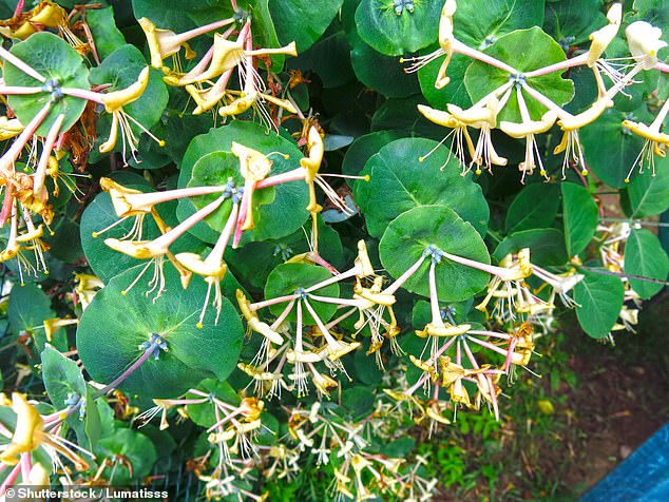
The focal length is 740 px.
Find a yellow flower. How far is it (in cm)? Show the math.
Pixel: (256, 321)
Edges: (236, 291), (278, 344)
Apparent span = √((278 − 236)² + (344 − 291)²) = 68 px
True span ≈ 3.1 cm
Distance from the camera = focal length × true span ÷ apparent span = 740 × 3.1 ÷ 68 = 33.7 cm
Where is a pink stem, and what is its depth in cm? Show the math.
Pixel: (482, 57)
Edges: (453, 43), (518, 72)
Apparent span = √((518 − 453)² + (72 − 43)²) = 71 px
True span ≈ 3.1 cm
Distance from the camera = focal length × true span ÷ apparent span = 740 × 3.1 ÷ 71 = 32.3 cm
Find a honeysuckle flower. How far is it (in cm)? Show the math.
Pixel: (211, 265)
Edges: (197, 325), (233, 203)
Apparent span = √((233 − 197)² + (325 − 203)²) = 127 px
True span ≈ 5.1 cm
Distance from the camera = focal length × true span ÷ apparent span = 740 × 5.1 ÷ 127 = 29.7 cm
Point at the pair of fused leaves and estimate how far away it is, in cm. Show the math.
Pixel: (161, 319)
Edges: (77, 333), (240, 342)
Apparent span = √((240 − 77)² + (342 − 333)²) = 163 px
True span ≈ 8.3 cm
Distance from the camera = focal length × true span ÷ apparent span = 740 × 8.3 ÷ 163 = 37.7 cm
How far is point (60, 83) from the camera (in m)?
0.33
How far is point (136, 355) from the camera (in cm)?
39.0
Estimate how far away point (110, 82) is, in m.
0.35
